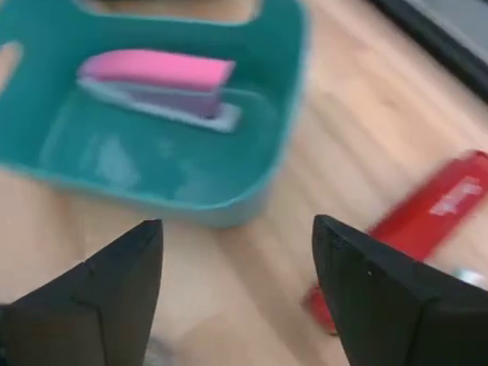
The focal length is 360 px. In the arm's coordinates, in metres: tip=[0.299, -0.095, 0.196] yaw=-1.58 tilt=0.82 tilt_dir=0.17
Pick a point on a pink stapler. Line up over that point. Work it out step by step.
Pink stapler: at (163, 83)
Going straight down, the gripper lands at: (269, 298)
Error right in the picture ~ -0.076 m
Error up in the picture ~ 0.170 m
Picture right, in the arm's axes = (cos(yaw), sin(yaw)) = (cos(-1.58), sin(-1.58)) = (-0.009, -1.000)
Picture up, in the arm's axes = (-sin(yaw), cos(yaw)) = (1.000, -0.009)
Move = error right * picture right + error up * picture up = -0.076 * (-0.009, -1.000) + 0.170 * (1.000, -0.009) = (0.171, 0.074) m
New position = tip + move = (0.299, -0.095) + (0.171, 0.074) = (0.470, -0.021) m
Distance to move = sqrt(0.171**2 + 0.074**2) = 0.186 m
Lined up to begin with (within 0.02 m)? 0.186 >= 0.02, so no
